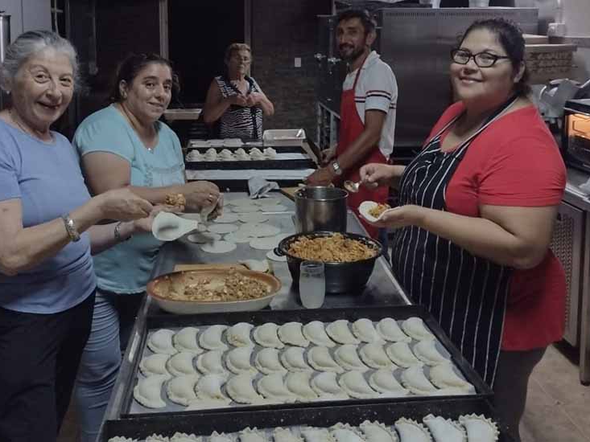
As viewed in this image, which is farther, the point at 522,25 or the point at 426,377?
the point at 522,25

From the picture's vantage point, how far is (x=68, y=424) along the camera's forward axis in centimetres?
313

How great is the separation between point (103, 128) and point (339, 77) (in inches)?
159

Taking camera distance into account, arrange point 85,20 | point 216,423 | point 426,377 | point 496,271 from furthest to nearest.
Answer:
point 85,20, point 496,271, point 426,377, point 216,423

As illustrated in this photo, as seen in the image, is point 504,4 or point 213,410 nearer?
point 213,410

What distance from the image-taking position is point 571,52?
450 centimetres

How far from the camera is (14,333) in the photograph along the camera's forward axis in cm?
181

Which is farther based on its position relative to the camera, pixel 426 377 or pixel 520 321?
pixel 520 321

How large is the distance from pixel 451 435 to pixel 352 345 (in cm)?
45

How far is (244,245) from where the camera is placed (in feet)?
8.72

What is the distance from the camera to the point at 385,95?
3.64 meters

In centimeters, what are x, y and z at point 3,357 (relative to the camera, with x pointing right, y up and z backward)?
(-78, -37, -180)

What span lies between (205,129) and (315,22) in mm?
4551

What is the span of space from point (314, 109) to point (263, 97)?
506cm

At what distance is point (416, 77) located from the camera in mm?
5166

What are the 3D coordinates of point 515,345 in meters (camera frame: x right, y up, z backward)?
(0.63, -0.36, -1.93)

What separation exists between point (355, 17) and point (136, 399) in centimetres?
278

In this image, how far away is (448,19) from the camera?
200 inches

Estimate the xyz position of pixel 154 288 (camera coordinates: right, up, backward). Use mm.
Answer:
(-412, -196, -1968)

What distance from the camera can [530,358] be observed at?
197 centimetres

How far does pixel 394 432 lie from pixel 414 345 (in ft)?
1.27

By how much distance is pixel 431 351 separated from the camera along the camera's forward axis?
169 cm

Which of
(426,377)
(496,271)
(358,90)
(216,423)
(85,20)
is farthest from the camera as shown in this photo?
(85,20)
